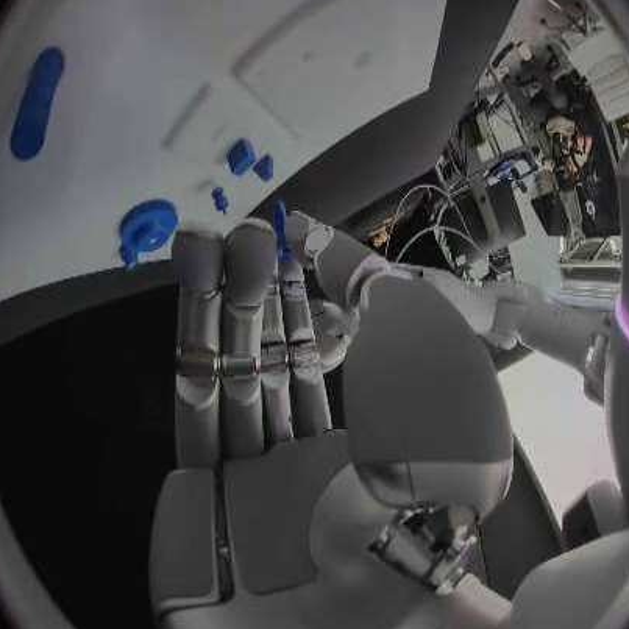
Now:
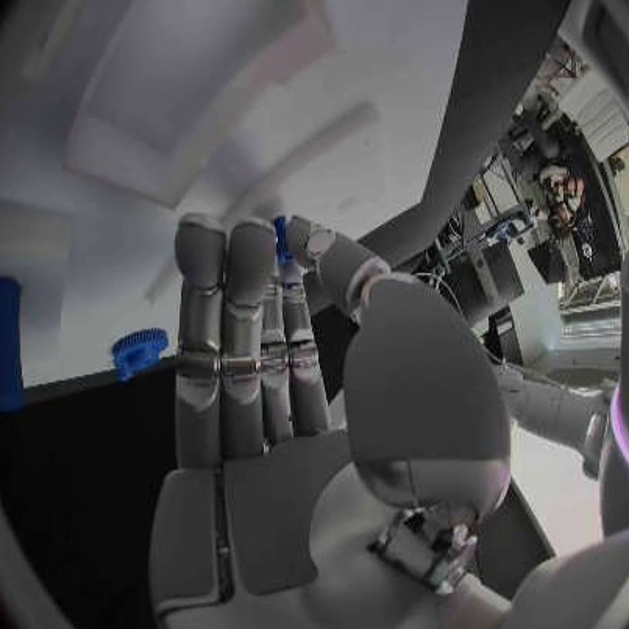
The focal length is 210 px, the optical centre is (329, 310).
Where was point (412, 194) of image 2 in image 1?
[418, 76]
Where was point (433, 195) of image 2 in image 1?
[437, 88]
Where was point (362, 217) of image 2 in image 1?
[372, 90]
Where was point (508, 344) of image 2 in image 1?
hidden
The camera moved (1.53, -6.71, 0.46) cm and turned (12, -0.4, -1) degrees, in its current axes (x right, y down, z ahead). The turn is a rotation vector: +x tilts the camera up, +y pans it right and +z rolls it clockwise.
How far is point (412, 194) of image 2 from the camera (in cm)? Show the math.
Same point in image 1: (418, 76)
Lens distortion: too large to triangulate
Estimated depth ~ 19.4 cm
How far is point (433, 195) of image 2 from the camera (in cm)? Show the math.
Same point in image 1: (437, 88)
Lens distortion: too large to triangulate
Estimated depth ~ 22.9 cm
